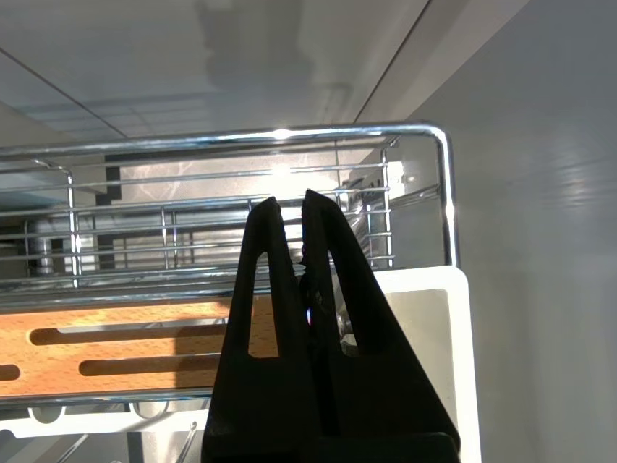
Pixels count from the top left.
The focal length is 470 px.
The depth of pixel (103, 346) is 23.1 centimetres.
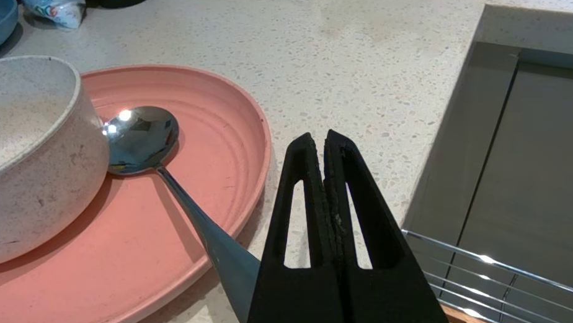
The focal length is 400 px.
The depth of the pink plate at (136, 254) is 19.7 centimetres.
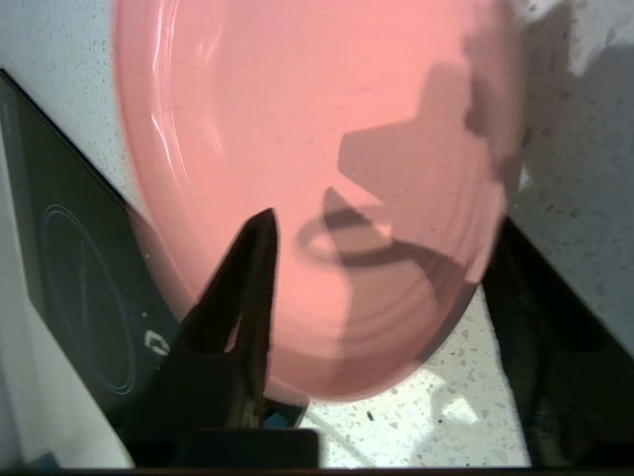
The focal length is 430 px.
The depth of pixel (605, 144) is 11.4 centimetres.
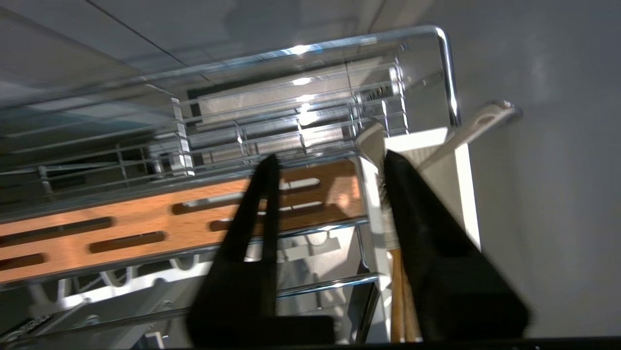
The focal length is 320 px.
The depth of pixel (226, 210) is 23.5 centimetres.
